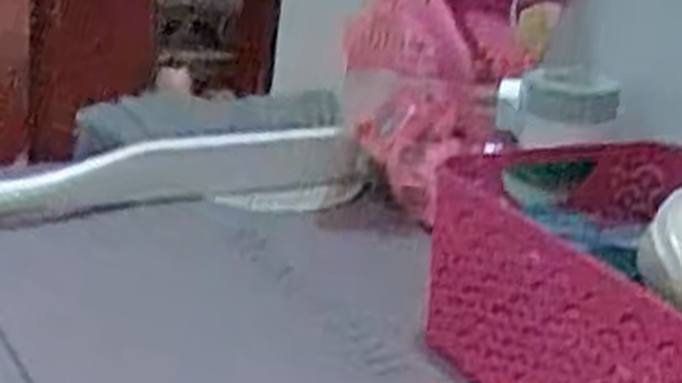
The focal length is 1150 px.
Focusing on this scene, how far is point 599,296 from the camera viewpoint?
0.473 metres

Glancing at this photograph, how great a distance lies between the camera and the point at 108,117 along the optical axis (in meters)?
0.750

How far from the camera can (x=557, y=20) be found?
0.704 metres

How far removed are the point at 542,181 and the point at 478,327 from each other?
0.446 ft

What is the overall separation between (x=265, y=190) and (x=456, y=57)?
0.513 feet

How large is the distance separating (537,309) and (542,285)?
1.3cm

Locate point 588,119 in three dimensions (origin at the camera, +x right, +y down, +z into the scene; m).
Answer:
(0.142, -0.042, 0.660)

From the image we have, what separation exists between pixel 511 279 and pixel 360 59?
274 mm

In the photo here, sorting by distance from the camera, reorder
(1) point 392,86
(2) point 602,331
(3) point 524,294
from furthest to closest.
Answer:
1. (1) point 392,86
2. (3) point 524,294
3. (2) point 602,331

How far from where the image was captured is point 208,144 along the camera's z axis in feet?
2.456

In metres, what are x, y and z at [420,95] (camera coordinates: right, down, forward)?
(0.053, -0.064, 0.773)

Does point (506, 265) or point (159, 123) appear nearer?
point (506, 265)

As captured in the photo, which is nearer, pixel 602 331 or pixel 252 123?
pixel 602 331

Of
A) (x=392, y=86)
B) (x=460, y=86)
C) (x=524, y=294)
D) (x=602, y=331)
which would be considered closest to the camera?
(x=602, y=331)

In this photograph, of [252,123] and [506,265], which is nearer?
[506,265]

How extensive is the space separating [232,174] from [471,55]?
0.175 meters

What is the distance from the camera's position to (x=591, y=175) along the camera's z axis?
65.5 centimetres

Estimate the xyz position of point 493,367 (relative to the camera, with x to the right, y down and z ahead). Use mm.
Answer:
(73, 85, 551)

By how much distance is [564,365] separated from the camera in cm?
50.1

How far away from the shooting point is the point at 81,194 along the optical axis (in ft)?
2.312

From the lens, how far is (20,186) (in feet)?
2.280

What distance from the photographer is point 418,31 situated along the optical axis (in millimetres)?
719
